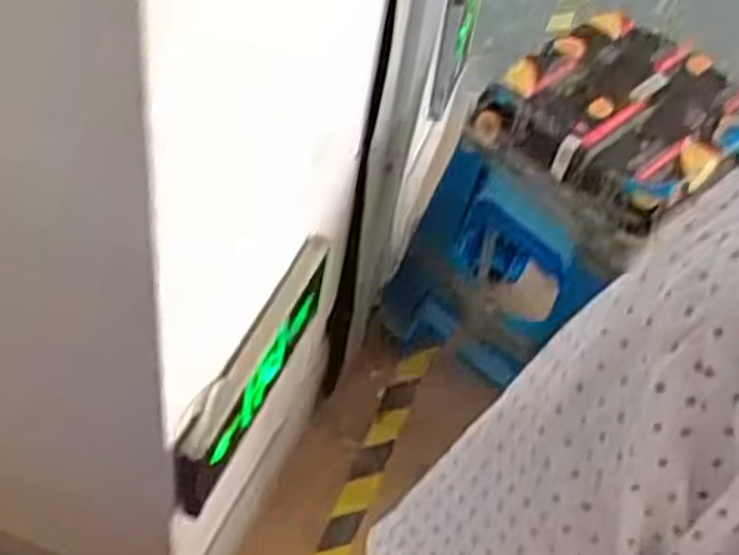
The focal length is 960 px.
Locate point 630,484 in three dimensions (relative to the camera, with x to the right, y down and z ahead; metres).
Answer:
(0.068, 0.055, 0.258)

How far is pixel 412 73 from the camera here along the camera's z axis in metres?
1.649

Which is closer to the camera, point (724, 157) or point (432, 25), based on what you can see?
point (724, 157)

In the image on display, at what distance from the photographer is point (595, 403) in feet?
0.922

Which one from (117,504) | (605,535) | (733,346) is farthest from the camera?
(117,504)

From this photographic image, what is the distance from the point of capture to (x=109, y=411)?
97.1 centimetres

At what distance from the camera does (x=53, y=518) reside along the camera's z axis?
1.271 meters

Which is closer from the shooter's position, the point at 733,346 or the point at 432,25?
the point at 733,346

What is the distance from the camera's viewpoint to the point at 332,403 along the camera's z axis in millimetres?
1806

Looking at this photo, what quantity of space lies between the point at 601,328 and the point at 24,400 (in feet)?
2.625

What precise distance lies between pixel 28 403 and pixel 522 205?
2.361 feet

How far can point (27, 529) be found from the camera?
52.27 inches

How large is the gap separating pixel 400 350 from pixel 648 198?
62.8 cm

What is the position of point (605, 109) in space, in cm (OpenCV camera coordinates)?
(31.4, -22.2, 137.8)

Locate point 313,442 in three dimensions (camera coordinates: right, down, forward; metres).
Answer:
(-0.103, 0.303, 1.744)

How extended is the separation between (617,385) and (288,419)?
57.50 inches

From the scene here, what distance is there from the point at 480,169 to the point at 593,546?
119.9 centimetres

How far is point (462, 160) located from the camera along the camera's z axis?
1.460 m

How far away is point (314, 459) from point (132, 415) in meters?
0.820

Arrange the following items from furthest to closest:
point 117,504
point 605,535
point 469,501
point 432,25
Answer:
point 432,25, point 117,504, point 469,501, point 605,535

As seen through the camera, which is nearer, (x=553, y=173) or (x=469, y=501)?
(x=469, y=501)

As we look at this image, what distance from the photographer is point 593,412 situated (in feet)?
0.925

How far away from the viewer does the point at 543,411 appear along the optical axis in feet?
0.996
